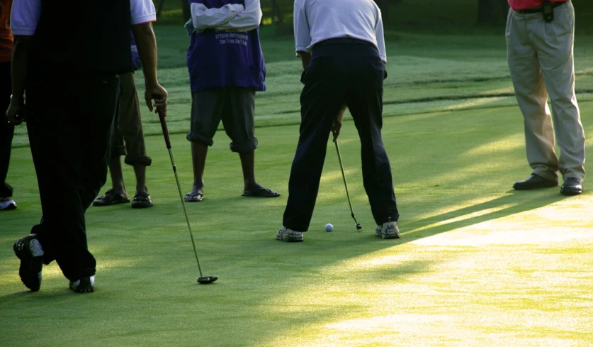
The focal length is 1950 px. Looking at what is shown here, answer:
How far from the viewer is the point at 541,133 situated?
48.4 feet

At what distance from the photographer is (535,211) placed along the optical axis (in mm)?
12422

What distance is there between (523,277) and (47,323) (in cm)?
220

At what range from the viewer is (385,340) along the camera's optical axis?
6723 millimetres

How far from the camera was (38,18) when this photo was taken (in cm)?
834

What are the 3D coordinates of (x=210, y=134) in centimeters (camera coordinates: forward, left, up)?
(1487, 65, 30)

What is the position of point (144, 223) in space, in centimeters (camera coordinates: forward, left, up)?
(1265, 99, -32)

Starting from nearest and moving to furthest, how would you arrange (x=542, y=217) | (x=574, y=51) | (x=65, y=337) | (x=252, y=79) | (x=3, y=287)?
(x=65, y=337) → (x=3, y=287) → (x=542, y=217) → (x=252, y=79) → (x=574, y=51)

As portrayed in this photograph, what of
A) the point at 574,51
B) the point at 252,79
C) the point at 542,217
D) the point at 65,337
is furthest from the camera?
the point at 574,51

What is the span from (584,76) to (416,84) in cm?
325

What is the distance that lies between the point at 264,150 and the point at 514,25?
19.9 ft

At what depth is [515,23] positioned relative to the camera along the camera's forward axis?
14.3 meters

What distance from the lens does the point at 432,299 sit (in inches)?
311

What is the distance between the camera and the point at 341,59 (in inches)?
422

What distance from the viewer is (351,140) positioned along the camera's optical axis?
68.8 feet

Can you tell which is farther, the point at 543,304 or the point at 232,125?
the point at 232,125

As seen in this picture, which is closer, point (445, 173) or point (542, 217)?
point (542, 217)

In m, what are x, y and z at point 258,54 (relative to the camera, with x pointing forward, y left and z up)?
(14.76, 0.28, 0.90)

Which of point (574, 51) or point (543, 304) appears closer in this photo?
point (543, 304)

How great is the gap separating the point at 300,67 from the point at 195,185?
3169cm

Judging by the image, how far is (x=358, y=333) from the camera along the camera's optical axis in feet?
22.9

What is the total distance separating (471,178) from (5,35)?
390cm

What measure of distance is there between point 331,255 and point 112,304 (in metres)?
2.08
